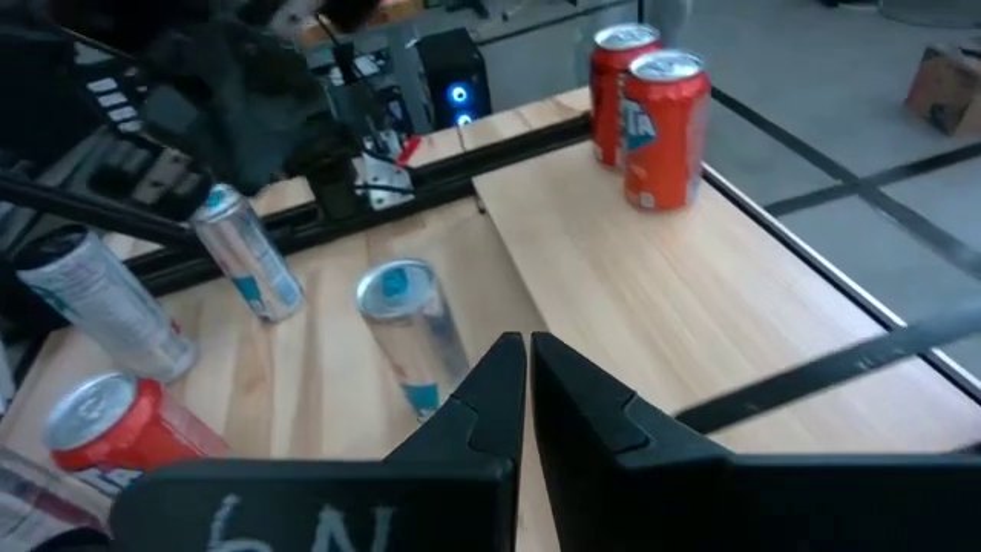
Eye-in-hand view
| the drink can at [666, 89] length | 126 mm |
| the drink can at [666, 89] aperture needed | 62 mm |
| foreground pick, the drink can at [666, 89] vs the silver beverage can at [230, 229] | The drink can |
